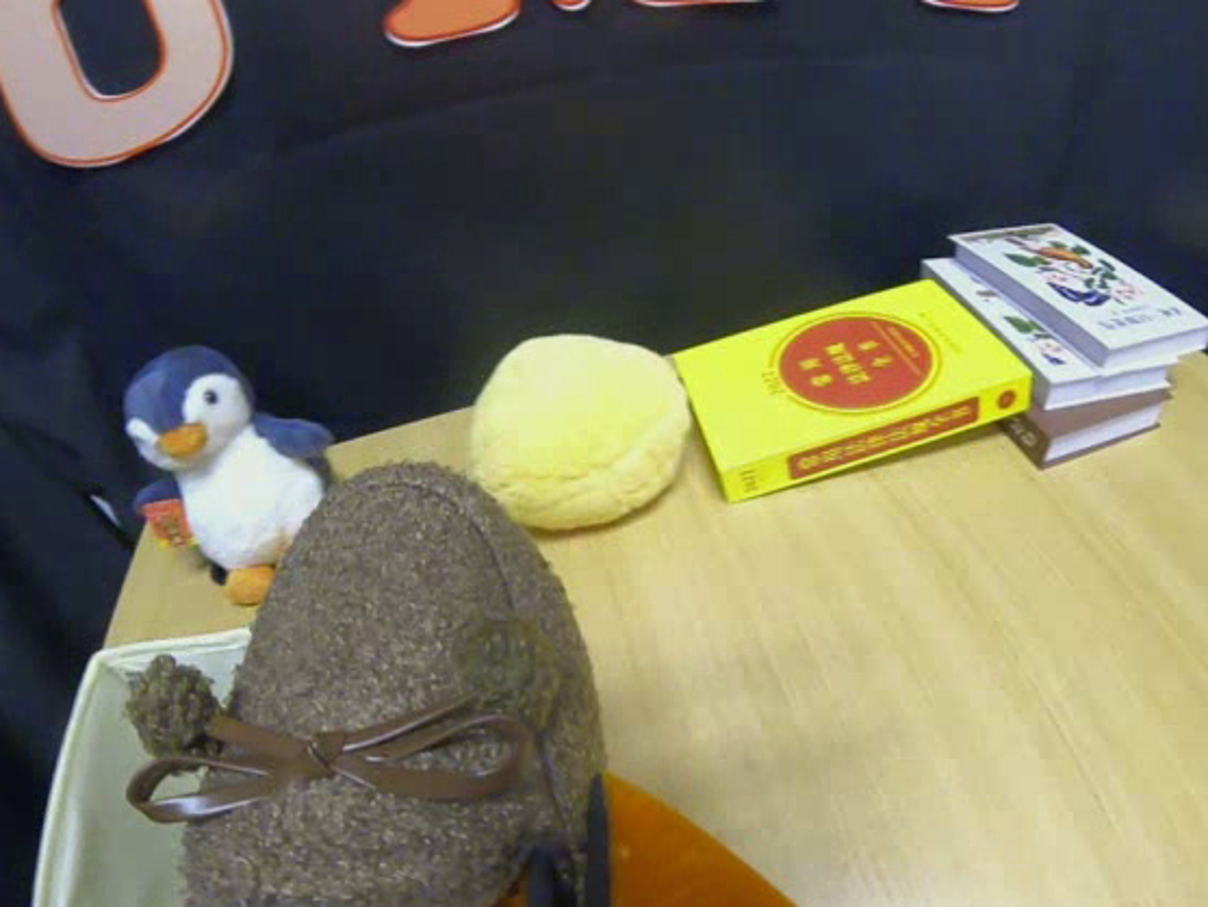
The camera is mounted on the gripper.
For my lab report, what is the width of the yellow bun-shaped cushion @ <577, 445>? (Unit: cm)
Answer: 15.5 centimeters.
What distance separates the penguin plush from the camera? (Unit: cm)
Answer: 51.0 centimeters.
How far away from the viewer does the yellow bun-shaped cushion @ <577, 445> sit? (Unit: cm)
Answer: 48.2 centimeters.
